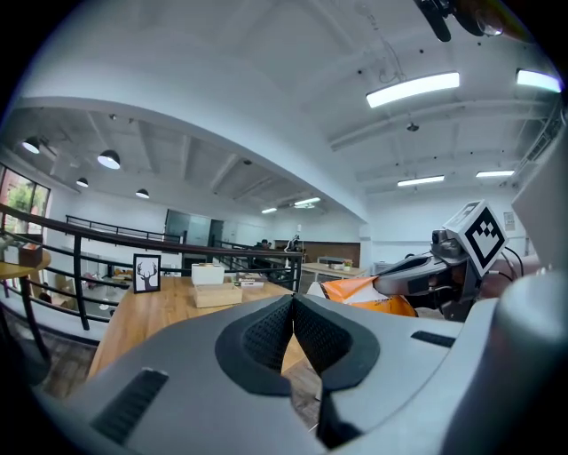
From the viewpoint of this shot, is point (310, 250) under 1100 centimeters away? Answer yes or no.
Yes
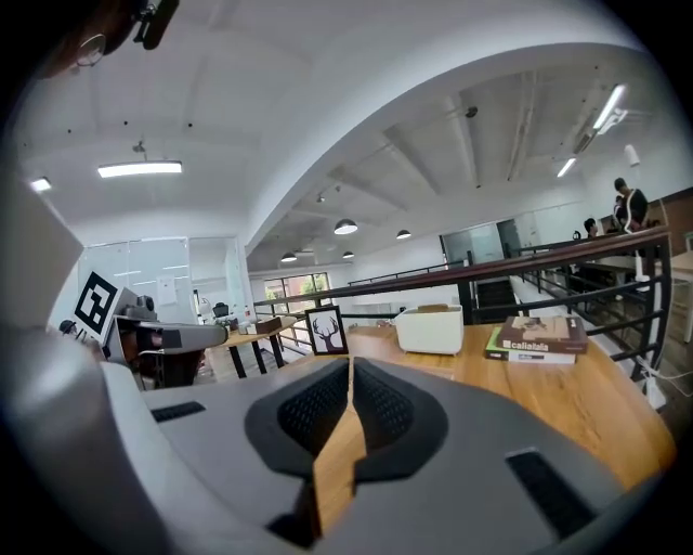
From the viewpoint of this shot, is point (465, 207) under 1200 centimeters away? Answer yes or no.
Yes
